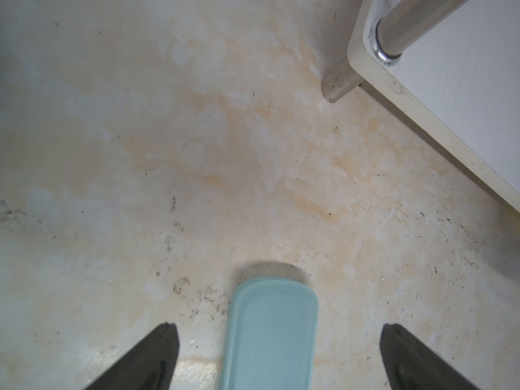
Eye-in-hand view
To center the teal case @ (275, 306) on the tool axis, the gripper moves 0.002 meters right and 0.053 meters down.
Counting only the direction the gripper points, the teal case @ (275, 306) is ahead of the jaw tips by 0.056 meters.
